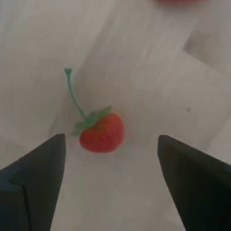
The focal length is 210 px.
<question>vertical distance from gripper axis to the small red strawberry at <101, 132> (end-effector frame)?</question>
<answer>0.5 cm up.</answer>
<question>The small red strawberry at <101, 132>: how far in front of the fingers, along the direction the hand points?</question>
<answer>1.2 cm.</answer>
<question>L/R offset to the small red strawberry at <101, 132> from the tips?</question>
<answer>0.4 cm to the left.</answer>
